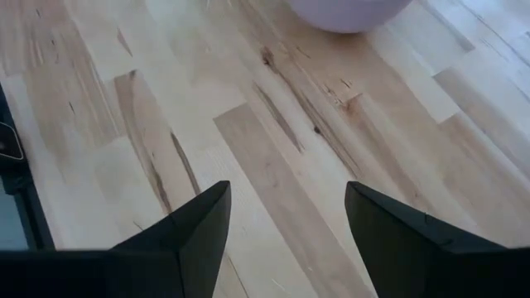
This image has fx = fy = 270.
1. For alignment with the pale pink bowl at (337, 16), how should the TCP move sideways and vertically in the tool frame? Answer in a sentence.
Adjust 6.4 cm right and 8.8 cm up.
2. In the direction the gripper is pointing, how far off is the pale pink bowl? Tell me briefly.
Roughly 21.6 cm ahead of the tips.
